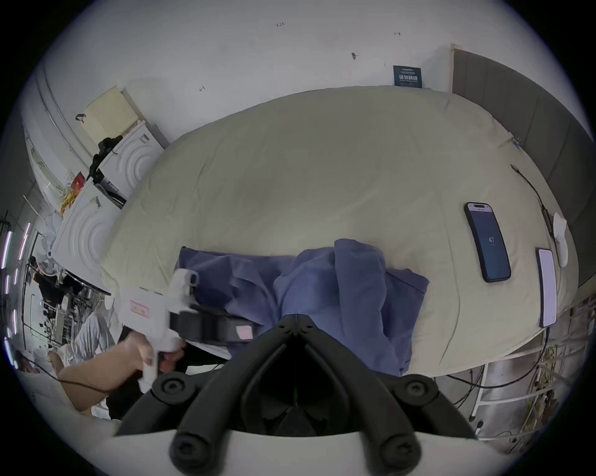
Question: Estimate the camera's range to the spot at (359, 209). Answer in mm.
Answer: 283 mm

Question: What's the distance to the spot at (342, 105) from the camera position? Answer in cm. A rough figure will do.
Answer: 53 cm

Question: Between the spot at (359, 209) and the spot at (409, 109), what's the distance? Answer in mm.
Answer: 490 mm

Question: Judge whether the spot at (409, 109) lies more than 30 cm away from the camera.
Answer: yes

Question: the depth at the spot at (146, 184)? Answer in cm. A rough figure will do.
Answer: 74 cm

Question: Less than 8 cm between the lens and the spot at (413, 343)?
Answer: no

